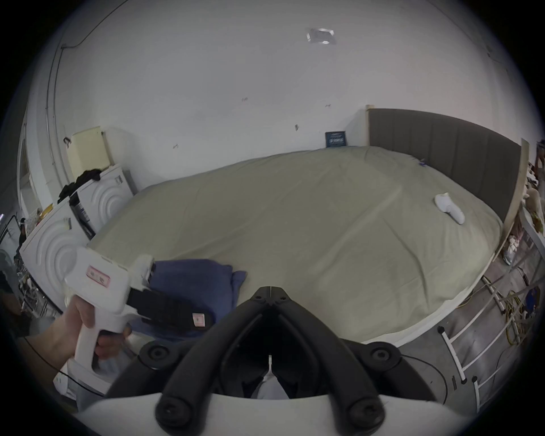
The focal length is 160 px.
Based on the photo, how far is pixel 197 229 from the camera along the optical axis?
1.487ft

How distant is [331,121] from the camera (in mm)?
1051

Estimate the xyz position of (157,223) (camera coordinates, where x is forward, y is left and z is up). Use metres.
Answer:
(0.544, 0.463, -0.020)

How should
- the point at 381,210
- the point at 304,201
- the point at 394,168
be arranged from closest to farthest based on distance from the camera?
the point at 381,210, the point at 304,201, the point at 394,168

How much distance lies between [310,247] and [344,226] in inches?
4.23

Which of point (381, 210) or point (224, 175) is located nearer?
point (381, 210)

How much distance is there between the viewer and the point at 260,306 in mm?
81

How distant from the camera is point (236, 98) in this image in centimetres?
93.7

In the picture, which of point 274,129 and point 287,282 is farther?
point 274,129

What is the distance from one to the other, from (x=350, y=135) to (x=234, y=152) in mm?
948

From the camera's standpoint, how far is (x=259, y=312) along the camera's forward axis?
0.08 metres

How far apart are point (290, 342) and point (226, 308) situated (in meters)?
0.19

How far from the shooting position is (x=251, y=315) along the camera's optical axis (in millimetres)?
73

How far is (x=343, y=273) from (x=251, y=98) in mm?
1210

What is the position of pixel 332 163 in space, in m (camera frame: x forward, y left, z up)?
(0.739, -0.296, 0.275)

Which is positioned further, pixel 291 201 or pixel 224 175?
pixel 224 175

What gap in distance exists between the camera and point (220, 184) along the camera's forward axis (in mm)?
747

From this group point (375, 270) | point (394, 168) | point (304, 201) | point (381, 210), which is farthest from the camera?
point (394, 168)

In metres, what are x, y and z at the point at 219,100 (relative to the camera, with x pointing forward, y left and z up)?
(0.931, 0.387, 0.856)

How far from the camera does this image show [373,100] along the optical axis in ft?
3.05

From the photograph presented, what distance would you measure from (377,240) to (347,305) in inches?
6.67

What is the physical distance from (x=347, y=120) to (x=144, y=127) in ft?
5.54

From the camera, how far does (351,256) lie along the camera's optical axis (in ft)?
0.94
